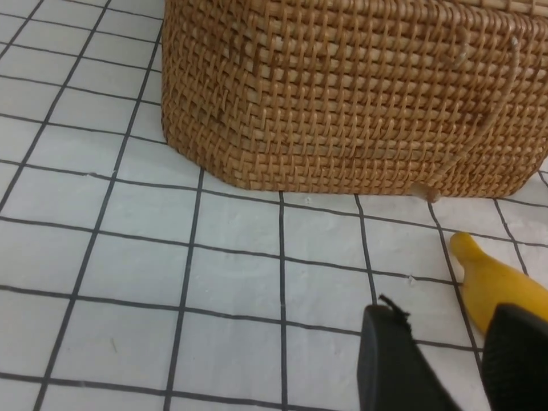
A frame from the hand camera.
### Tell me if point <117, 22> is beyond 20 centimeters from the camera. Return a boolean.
true

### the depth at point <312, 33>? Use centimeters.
23.2 centimeters

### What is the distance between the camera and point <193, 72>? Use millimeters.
261 millimeters

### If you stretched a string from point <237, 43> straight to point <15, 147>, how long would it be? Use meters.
0.134 meters

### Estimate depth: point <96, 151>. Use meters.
0.283 meters

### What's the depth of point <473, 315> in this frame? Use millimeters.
260 millimeters

